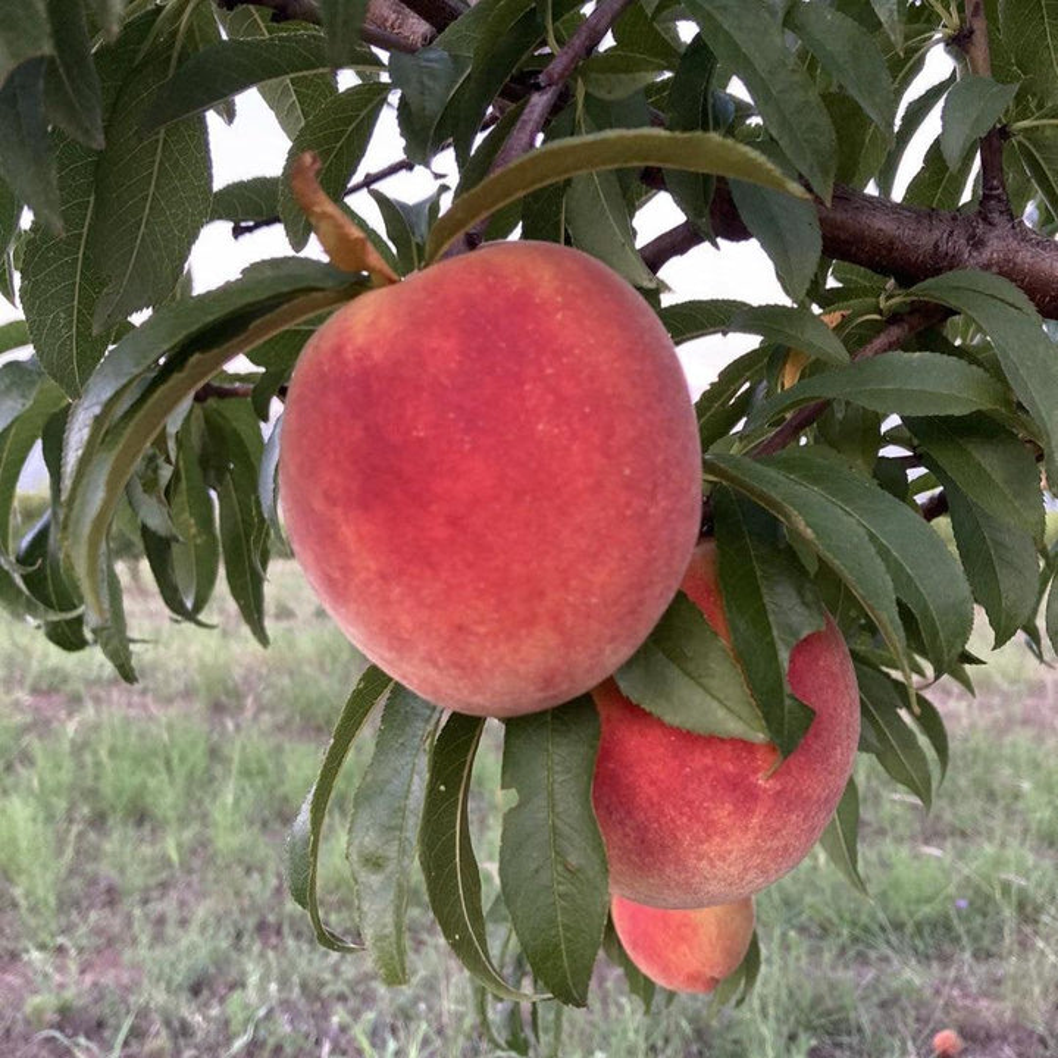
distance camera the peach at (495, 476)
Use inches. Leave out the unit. 12.4
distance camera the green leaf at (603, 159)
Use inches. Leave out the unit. 12.4
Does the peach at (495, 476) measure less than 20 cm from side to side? Yes.
